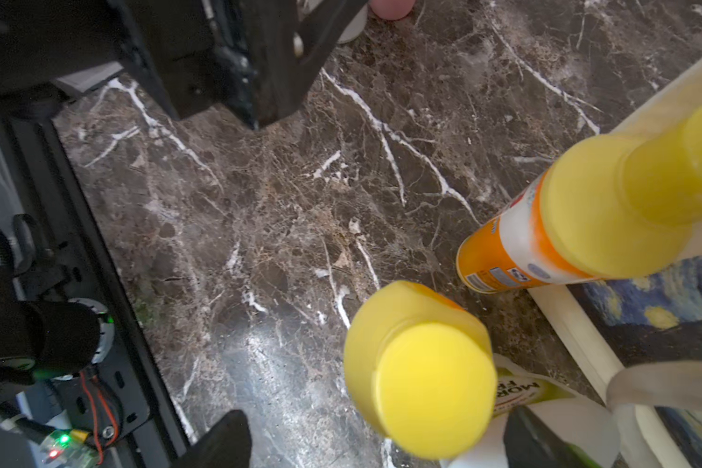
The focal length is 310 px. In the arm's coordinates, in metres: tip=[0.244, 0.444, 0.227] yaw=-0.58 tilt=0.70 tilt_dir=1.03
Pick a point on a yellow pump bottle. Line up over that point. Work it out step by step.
Yellow pump bottle: at (600, 220)
Spot straight below the gripper: (384, 358)
Error right in the picture ≈ 0.079 m
Error up in the picture ≈ 0.062 m
Picture right, in the arm's axes = (cos(yaw), sin(yaw)) = (cos(-0.58), sin(-0.58)) = (0.836, -0.548)
Picture up, in the arm's axes = (-sin(yaw), cos(yaw)) = (0.548, 0.836)
Move = error right × picture right + error up × picture up = 0.079 × (0.836, -0.548) + 0.062 × (0.548, 0.836) = (0.100, 0.009) m
Target = tip + move = (0.244, 0.444) + (0.100, 0.009) = (0.344, 0.453) m
Distance to move = √(0.100² + 0.009²) = 0.100 m
Already lined up (within 0.02 m)? 0.100 ≥ 0.02, so no
